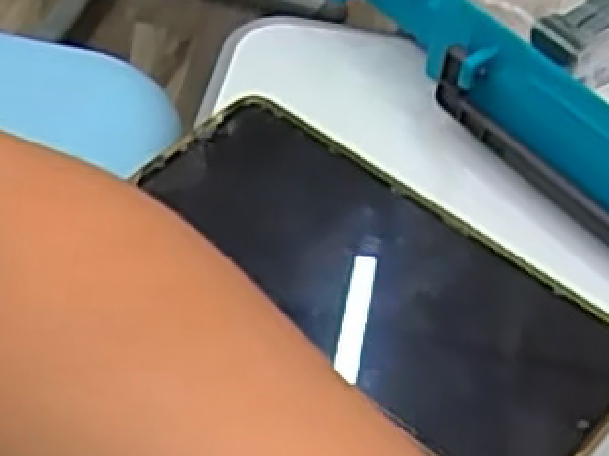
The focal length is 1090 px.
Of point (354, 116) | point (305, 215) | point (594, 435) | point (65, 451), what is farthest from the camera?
point (354, 116)

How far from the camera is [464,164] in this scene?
1.223ft

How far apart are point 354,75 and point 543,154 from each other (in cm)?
8.2

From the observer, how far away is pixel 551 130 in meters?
0.349

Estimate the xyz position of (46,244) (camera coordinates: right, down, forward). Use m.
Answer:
(-0.062, 0.004, 0.257)

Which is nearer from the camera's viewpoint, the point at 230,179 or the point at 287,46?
the point at 230,179

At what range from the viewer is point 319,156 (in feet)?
1.177

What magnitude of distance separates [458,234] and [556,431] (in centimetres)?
7.2

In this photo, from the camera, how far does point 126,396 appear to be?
0.226m

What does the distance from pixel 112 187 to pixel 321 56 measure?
0.156 metres

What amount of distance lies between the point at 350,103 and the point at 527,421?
0.483 feet

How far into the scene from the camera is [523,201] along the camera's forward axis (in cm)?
35.6

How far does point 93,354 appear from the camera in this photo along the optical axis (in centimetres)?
23.3

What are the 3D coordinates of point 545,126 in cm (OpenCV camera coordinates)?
(7.6, -3.2, 35.0)

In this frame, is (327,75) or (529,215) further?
(327,75)

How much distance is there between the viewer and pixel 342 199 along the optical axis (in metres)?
0.348

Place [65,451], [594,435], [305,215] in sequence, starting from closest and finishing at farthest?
[65,451] → [594,435] → [305,215]

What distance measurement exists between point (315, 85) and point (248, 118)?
48mm

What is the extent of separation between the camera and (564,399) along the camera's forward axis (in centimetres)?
30.0

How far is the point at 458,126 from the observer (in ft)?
1.226

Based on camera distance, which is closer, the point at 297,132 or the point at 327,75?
the point at 297,132

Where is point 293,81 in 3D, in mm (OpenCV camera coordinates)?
(-4, -55, 413)
